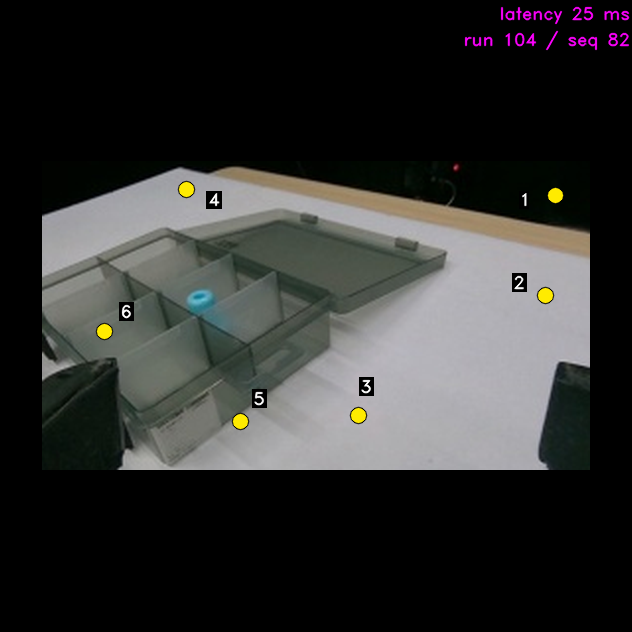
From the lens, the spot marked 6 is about 258mm away.
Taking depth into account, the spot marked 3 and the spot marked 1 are 1329mm apart.
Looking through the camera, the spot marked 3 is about 232mm away.
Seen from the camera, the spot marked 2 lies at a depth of 309mm.
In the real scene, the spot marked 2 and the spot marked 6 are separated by 297mm, point to point.
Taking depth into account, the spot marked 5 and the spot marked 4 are 462mm apart.
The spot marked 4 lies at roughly 605mm from the camera.
